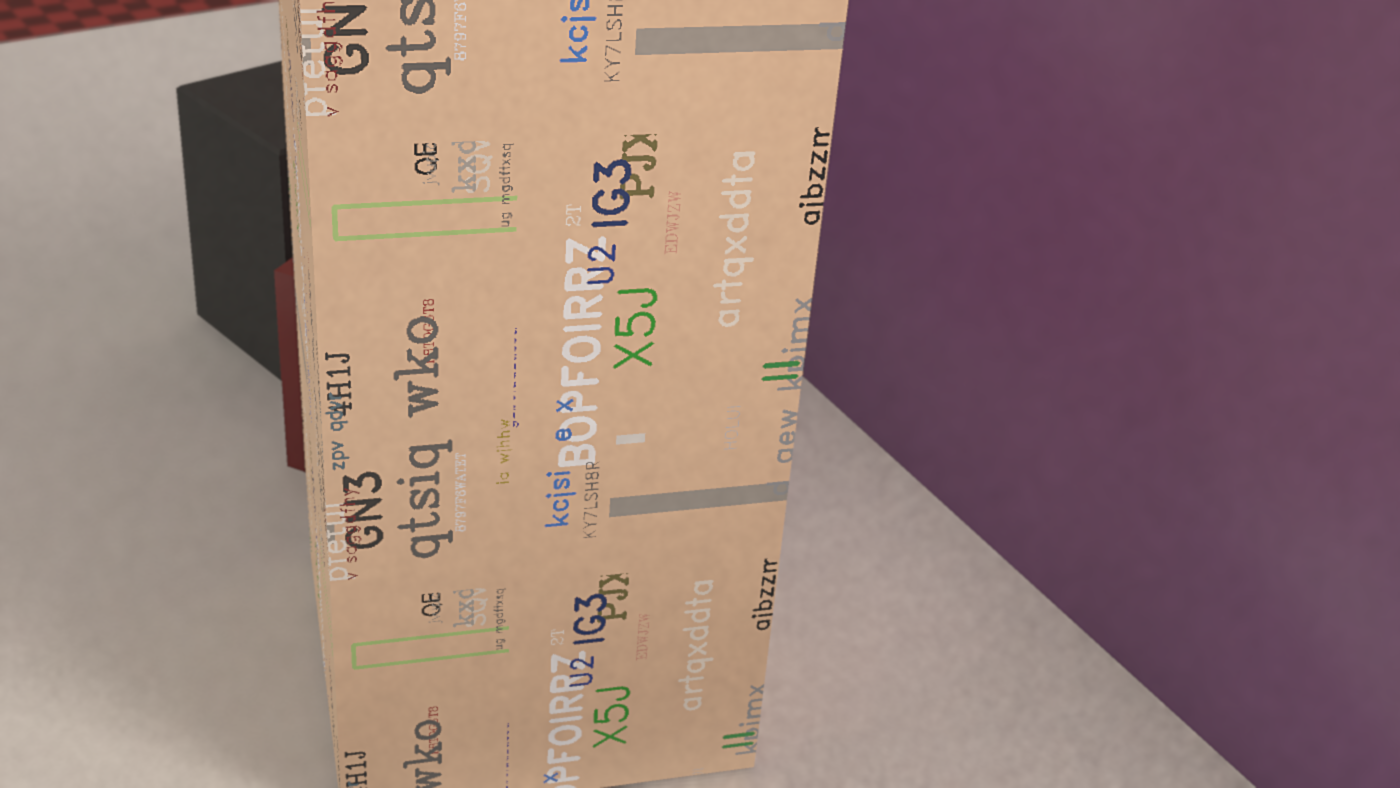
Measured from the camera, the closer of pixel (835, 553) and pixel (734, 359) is pixel (734, 359).
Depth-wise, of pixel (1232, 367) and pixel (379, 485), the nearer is pixel (379, 485).
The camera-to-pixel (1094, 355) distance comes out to 31.5 cm.
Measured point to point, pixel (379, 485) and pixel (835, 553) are 12.7 cm apart.
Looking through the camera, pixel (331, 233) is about 22.5 cm away.
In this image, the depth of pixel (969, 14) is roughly 32.4 cm.
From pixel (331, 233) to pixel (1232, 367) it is 14.7 cm.
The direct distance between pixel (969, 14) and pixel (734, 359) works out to 10.8 cm.
